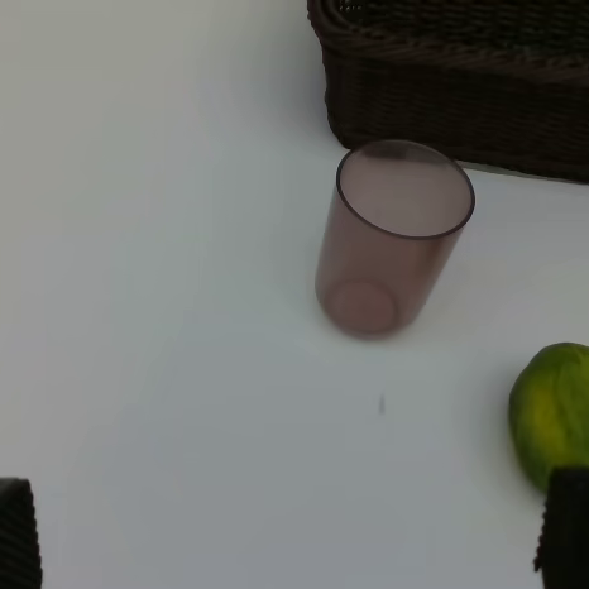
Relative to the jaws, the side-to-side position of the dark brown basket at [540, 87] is 0.159 meters to the right.
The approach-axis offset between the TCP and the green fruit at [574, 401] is 0.214 meters.
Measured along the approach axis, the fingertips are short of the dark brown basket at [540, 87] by 0.371 meters.
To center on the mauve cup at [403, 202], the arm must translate right.
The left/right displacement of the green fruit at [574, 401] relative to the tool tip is 0.140 meters to the right.
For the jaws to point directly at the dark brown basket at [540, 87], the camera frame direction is up.
